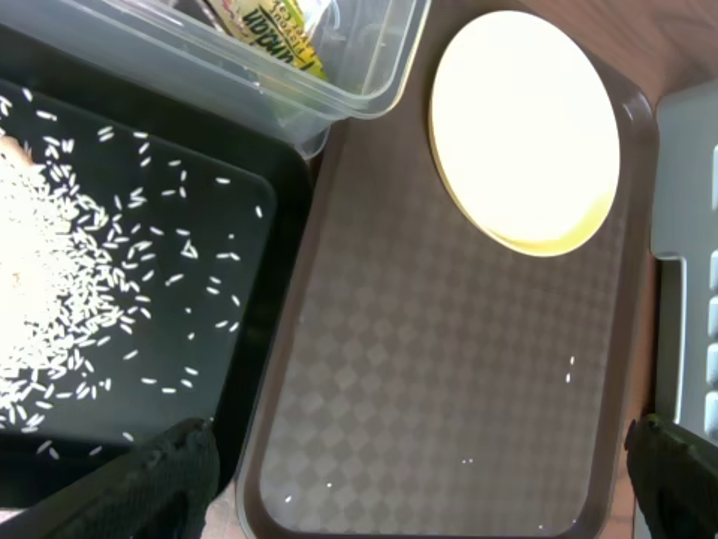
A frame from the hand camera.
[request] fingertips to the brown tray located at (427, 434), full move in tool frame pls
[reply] Right by 0.005 m; down by 0.173 m; forward by 0.176 m
